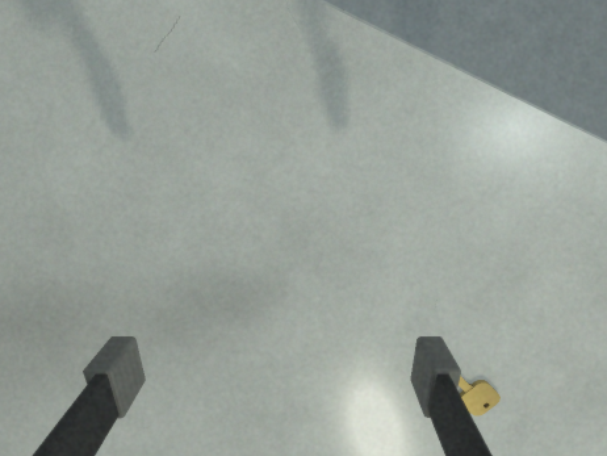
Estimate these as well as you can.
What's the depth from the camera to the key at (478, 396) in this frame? The distance from the camera to the key at (478, 396) is 0.209m.
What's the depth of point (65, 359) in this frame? The distance from the camera to point (65, 359) is 0.198m.
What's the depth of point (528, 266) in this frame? The distance from the camera to point (528, 266) is 0.187m.
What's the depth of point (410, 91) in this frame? The distance from the camera to point (410, 91) is 0.158m.
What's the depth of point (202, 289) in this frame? The distance from the camera to point (202, 289) is 0.187m.
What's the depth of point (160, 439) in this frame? The distance from the camera to point (160, 439) is 0.217m.
